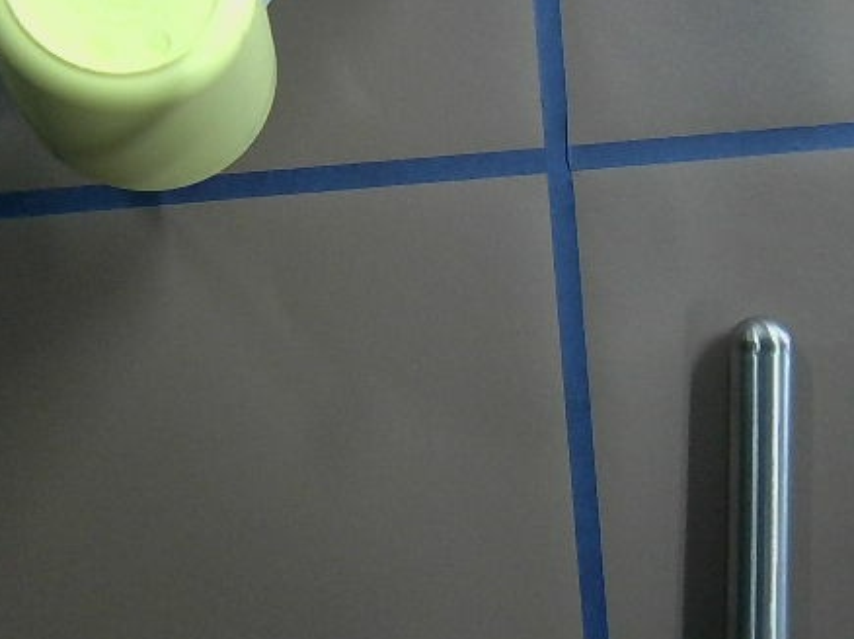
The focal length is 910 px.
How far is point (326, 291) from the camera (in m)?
0.350
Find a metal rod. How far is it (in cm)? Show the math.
Pixel: (763, 341)
Endpoints: (736, 525), (788, 525)
Size in the image = 788 - 736 = 52 px
Actual size ≈ 2.0 cm
Distance = focal length * actual size / size in the image = 910 * 2.0 / 52 = 35.0 cm
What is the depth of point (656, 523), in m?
0.358
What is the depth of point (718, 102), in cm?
35.0
